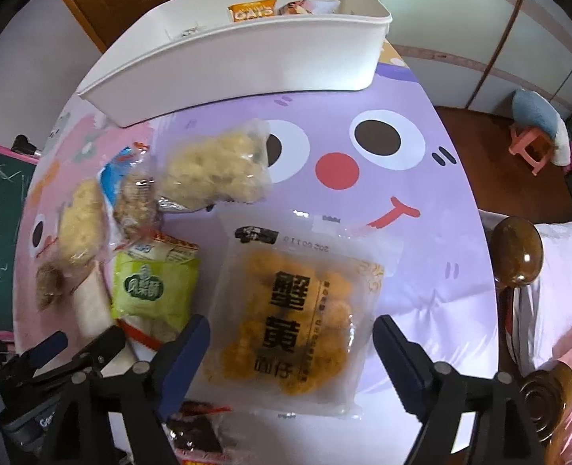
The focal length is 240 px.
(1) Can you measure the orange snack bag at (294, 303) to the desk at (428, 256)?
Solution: 10.6 centimeters
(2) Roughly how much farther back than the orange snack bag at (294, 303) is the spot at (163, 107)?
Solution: 10.3 centimeters
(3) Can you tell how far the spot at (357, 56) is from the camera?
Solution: 15.5 centimeters
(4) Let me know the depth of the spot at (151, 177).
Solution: 16.5 centimeters
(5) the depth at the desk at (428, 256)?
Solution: 14.9 centimeters
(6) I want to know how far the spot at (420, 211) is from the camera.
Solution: 15.9 centimeters
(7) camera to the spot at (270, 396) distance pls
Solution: 10.6 centimeters
